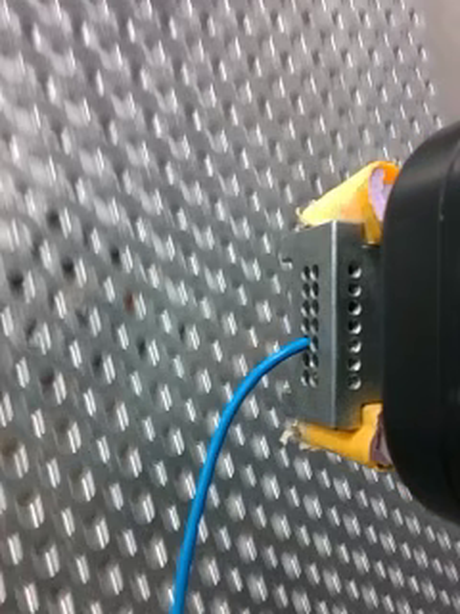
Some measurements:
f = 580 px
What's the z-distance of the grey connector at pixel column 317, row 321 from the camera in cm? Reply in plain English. The camera sees the grey connector at pixel column 317, row 321 at a depth of 11.7 centimeters.
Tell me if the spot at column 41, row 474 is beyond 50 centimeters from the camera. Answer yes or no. No.
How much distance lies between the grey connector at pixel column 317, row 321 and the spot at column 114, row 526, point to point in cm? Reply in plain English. The grey connector at pixel column 317, row 321 and the spot at column 114, row 526 sit about 15.2 centimeters from each other.
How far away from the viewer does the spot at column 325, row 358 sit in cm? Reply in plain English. The camera sees the spot at column 325, row 358 at a depth of 11.4 centimeters.
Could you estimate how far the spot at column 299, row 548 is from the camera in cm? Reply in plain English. Relative to the camera, the spot at column 299, row 548 sits at a depth of 26.9 centimeters.
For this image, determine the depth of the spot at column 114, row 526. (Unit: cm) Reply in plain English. The estimated depth of the spot at column 114, row 526 from the camera is 22.6 centimeters.
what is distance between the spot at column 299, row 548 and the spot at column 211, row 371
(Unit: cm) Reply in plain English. In the real scene, the spot at column 299, row 548 and the spot at column 211, row 371 are separated by 9.7 centimeters, point to point.
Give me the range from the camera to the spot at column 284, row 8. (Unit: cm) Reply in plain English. In camera coordinates, the spot at column 284, row 8 has a depth of 29.1 centimeters.
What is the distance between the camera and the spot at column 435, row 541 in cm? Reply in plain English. The depth at the spot at column 435, row 541 is 31.6 centimeters.
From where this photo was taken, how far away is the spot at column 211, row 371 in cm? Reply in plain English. As far as I can tell, the spot at column 211, row 371 is 25.4 centimeters from the camera.
